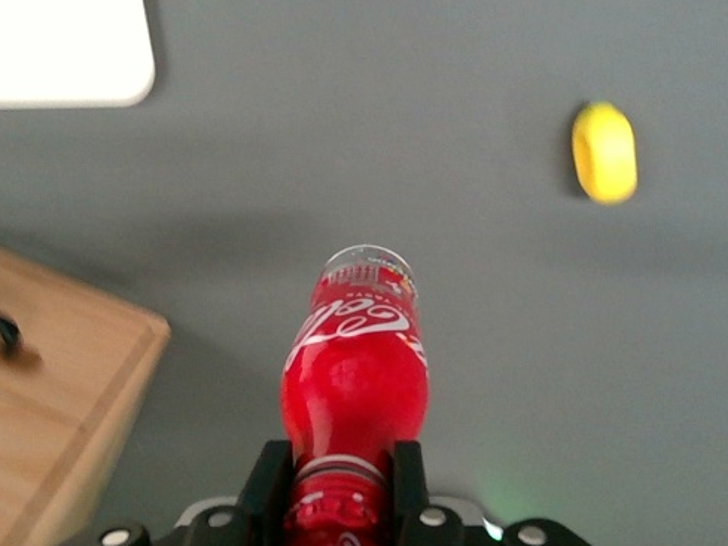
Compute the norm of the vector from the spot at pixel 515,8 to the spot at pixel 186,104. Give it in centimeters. 28.3 centimeters.
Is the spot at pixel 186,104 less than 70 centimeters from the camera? Yep.
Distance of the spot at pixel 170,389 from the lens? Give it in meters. 0.634 meters.
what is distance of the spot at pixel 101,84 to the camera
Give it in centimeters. 48.1 centimeters.
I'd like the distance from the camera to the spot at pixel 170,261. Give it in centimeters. 56.1 centimeters.
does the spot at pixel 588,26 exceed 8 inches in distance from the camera Yep.
